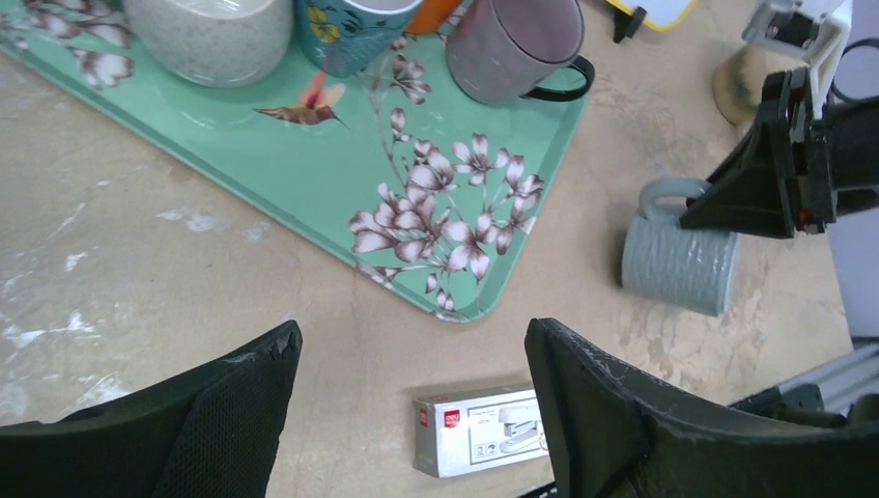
<question>How far would the fingers have to move in a straight line to touch the floral tray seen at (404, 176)? Tell me briefly.</question>
<answer>My estimate: 23.8 centimeters.</answer>
<question>Is the tool tip closer to the small box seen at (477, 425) or the mug seen at (679, 261)? Tell me briefly.</question>
<answer>That would be the small box.</answer>
